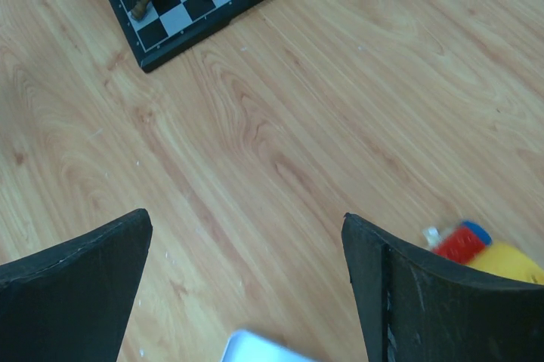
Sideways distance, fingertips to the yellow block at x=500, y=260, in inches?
6.3 in right

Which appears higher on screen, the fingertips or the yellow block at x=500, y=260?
the fingertips

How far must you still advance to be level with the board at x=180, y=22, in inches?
about 11.5 in

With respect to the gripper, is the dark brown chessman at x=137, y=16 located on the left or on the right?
left

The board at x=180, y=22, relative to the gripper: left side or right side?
left

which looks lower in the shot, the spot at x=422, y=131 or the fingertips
the fingertips

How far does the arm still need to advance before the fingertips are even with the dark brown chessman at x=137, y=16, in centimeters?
about 30.4 cm

